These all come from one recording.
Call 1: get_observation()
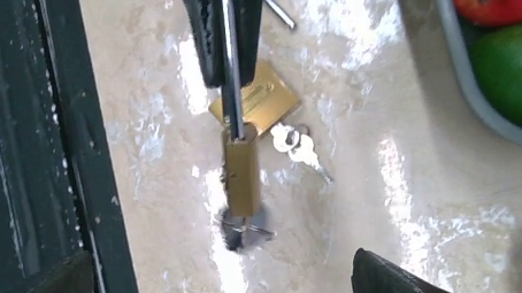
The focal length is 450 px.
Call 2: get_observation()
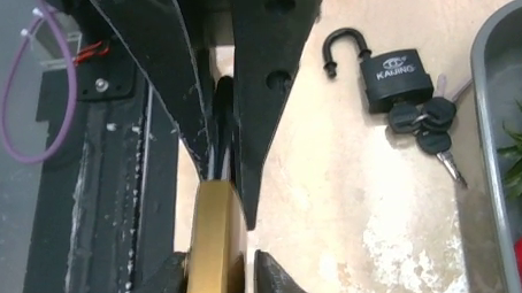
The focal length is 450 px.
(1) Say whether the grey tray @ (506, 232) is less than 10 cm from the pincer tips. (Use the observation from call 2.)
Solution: no
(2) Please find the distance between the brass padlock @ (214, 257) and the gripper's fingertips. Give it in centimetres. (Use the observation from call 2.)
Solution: Distance is 3.2 cm.
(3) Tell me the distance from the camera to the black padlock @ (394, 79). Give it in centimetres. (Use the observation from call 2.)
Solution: I'd estimate 39.6 cm.
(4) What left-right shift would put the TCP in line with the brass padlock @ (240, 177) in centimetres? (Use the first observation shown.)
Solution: Close to 0.6 cm to the right.
